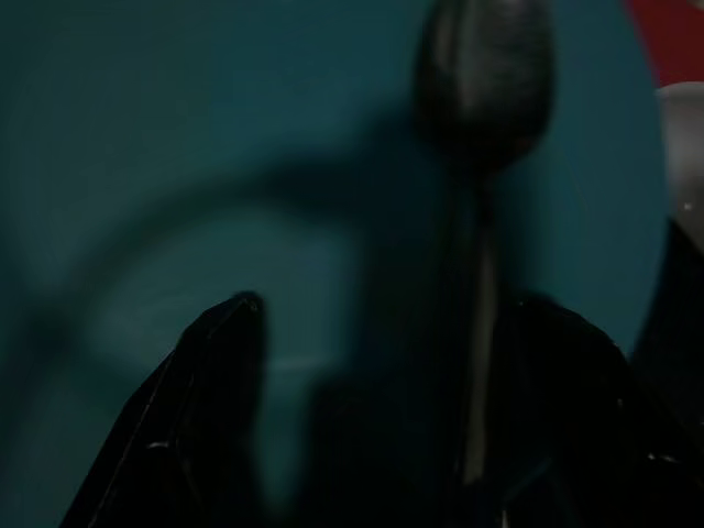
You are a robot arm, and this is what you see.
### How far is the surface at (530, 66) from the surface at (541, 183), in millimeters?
About 27 millimeters

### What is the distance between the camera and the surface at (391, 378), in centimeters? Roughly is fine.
About 10 centimeters

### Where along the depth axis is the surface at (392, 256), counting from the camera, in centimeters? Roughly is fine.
About 12 centimeters

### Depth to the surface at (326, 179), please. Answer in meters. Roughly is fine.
About 0.12 meters

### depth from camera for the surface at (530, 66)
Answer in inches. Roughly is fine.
About 4 inches

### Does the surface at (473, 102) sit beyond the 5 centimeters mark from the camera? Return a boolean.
True

